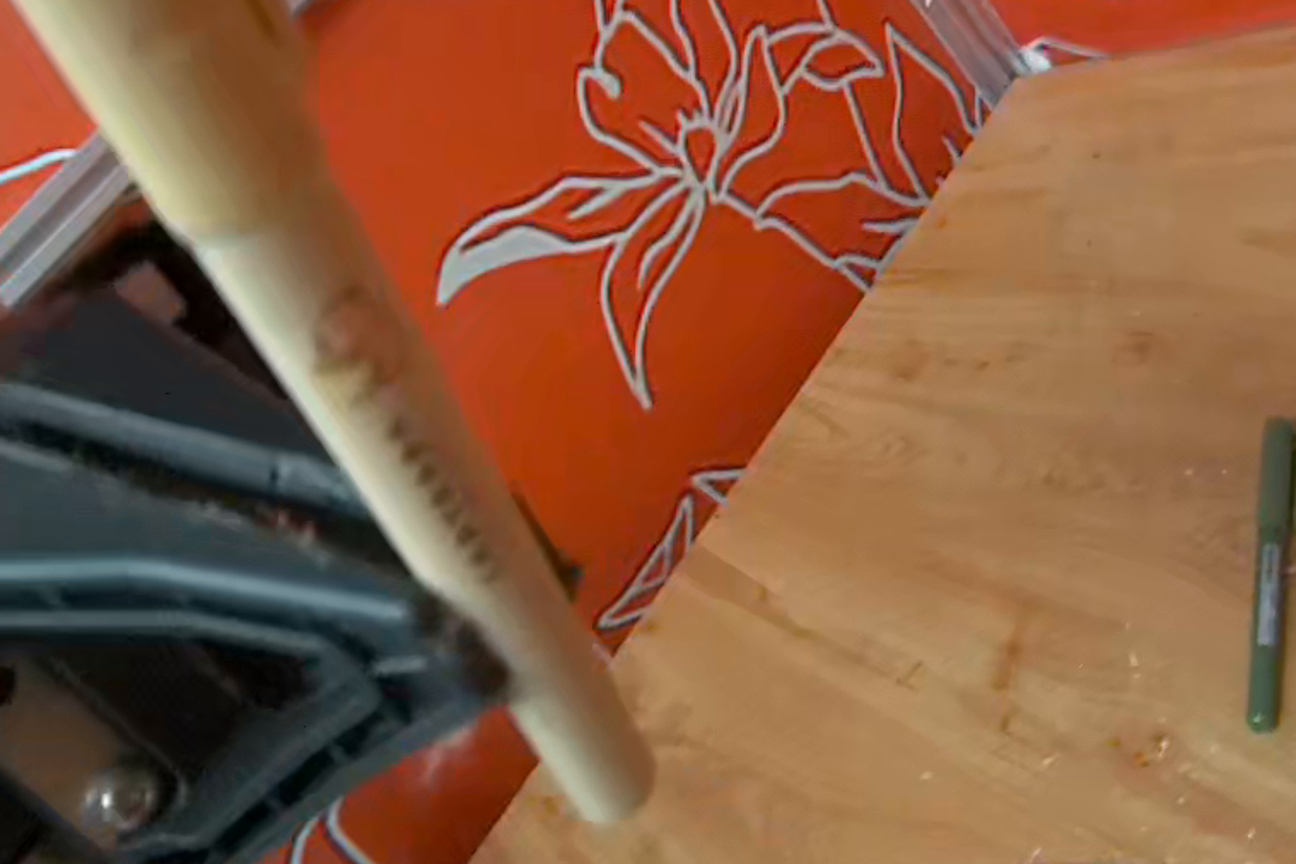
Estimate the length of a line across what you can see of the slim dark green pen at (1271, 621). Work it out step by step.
True size: about 13.3 cm
Opposite edges: (1266, 732), (1283, 418)
Apparent size = sqrt((1283 - 1266)^2 + (732 - 418)^2) = 314 px
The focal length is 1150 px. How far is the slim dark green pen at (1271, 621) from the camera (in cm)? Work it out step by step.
Depth = focal length * true size / apparent size = 1150 * 13.3 / 314 = 48.7 cm
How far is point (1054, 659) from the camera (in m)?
0.525
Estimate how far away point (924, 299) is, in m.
0.815
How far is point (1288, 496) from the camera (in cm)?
48.4
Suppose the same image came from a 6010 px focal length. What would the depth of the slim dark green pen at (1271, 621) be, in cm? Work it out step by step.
Depth = focal length * true size / apparent size = 6010 * 13.3 / 314 = 254.6 cm
